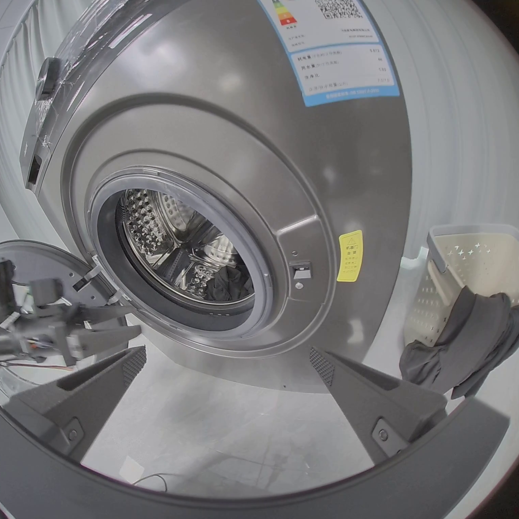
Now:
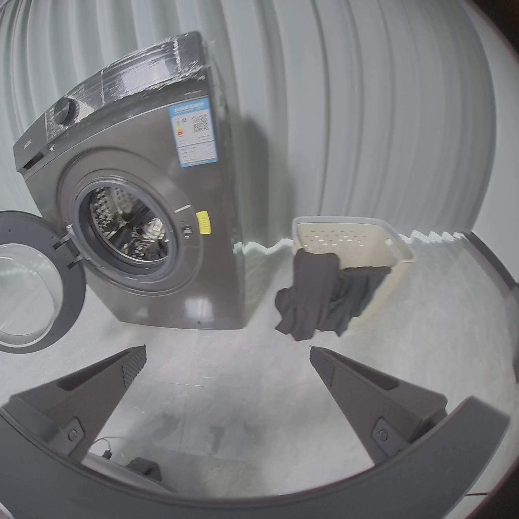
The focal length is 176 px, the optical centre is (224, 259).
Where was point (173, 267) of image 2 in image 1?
[263, 326]
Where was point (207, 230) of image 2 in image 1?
[353, 275]
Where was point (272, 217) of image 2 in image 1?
hidden
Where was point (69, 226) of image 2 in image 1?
[95, 257]
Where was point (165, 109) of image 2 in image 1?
out of view
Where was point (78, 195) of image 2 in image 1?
[91, 211]
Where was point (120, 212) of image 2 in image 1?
[173, 230]
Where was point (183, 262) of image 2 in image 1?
[281, 323]
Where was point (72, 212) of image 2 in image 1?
[93, 238]
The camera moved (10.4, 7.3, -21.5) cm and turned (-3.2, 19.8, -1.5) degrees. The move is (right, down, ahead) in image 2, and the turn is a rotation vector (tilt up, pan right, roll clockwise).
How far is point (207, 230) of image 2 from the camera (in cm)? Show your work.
In image 1: (353, 275)
Lens distortion: too large to triangulate
Depth by eye ≈ 39.5 cm
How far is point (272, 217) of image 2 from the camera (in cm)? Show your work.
In image 1: hidden, so can't triangulate
Depth by eye ≈ 94.1 cm
